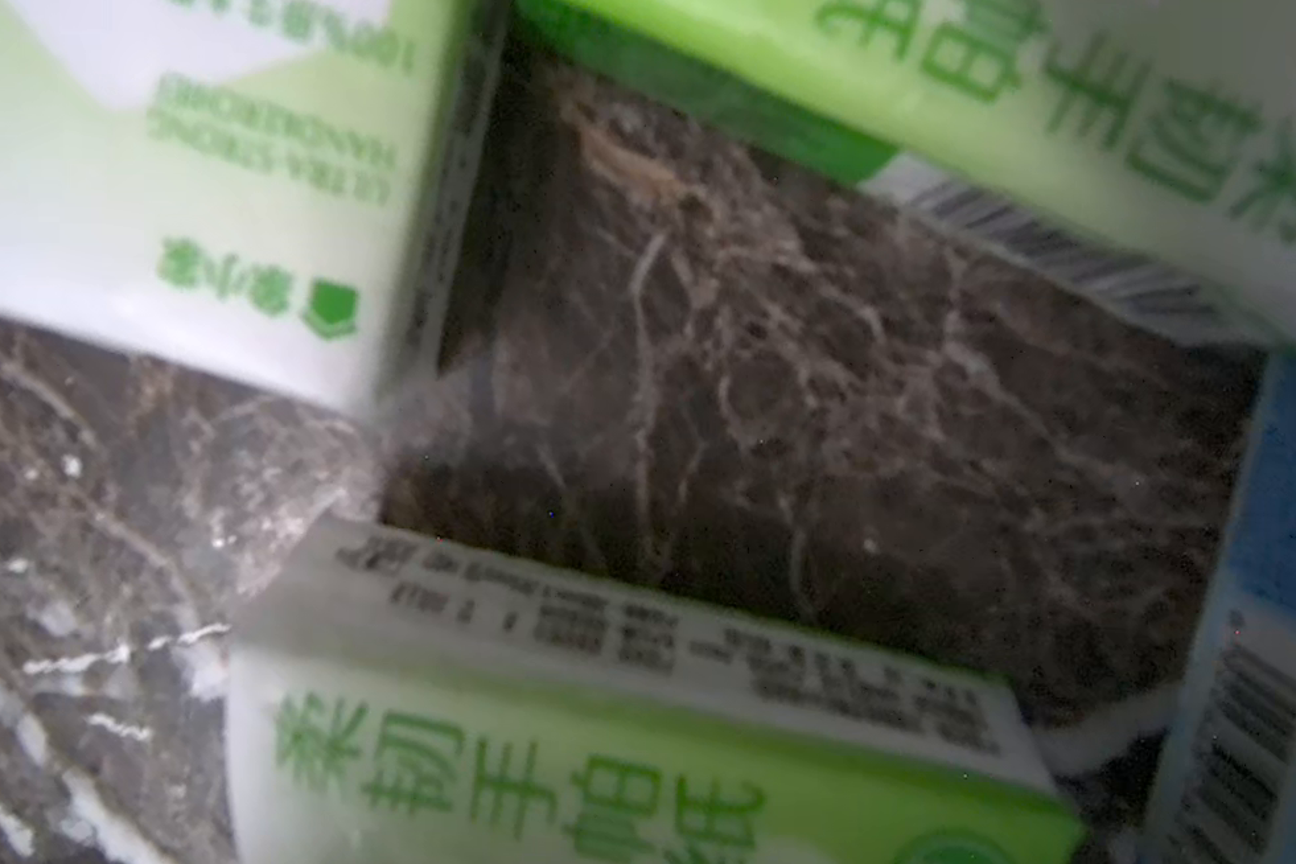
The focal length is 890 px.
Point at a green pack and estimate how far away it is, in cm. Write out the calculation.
Position in the image: (481, 825)
Opposite edges: (235, 836), (1080, 836)
Span in pixels = 1080 - 235 = 845 px
Real span ≈ 6.3 cm
Distance = focal length * real span / span in pixels = 890 * 6.3 / 845 = 6.6 cm
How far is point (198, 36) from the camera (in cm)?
7.0
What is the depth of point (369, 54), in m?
0.070
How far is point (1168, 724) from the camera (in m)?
0.096
